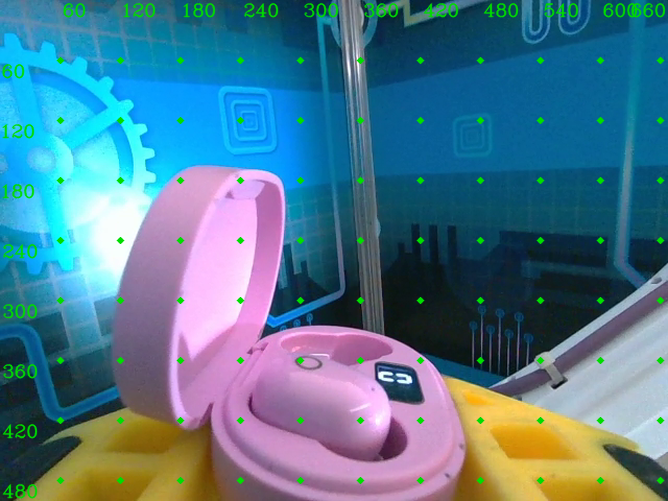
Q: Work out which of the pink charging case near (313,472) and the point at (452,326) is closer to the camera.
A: pink charging case near (313,472)
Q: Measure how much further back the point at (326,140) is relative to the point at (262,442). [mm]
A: 815
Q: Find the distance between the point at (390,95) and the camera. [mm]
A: 847
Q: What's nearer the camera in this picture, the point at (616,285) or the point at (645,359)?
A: point at (645,359)
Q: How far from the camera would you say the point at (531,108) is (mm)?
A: 676
